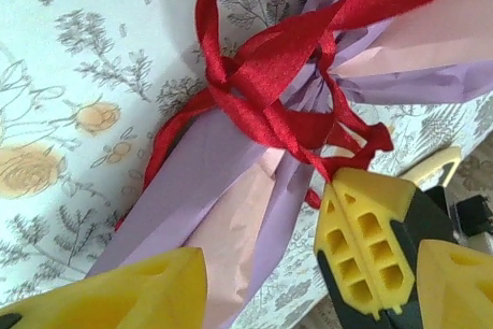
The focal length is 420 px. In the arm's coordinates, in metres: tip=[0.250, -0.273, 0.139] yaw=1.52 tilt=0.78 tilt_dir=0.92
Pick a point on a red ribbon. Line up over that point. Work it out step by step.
Red ribbon: at (275, 61)
Going straight down, the gripper lands at: (93, 9)
Gap right in the picture ≈ 0.045 m
Gap up in the picture ≈ -0.017 m
Picture right, in the arm's axes = (cos(yaw), sin(yaw)) = (cos(1.52), sin(1.52)) = (0.051, 0.999)
Picture up, in the arm's axes = (-sin(yaw), cos(yaw)) = (-0.999, 0.051)
Move = gap right × picture right + gap up × picture up = 0.045 × (0.051, 0.999) + (-0.017) × (-0.999, 0.051) = (0.019, 0.044) m
Goal = tip + move = (0.250, -0.273) + (0.019, 0.044) = (0.269, -0.229) m
Distance to move = √(0.019² + 0.044²) = 0.048 m
Lined up before the move (within 0.02 m)? 0.048 ≥ 0.02, so no
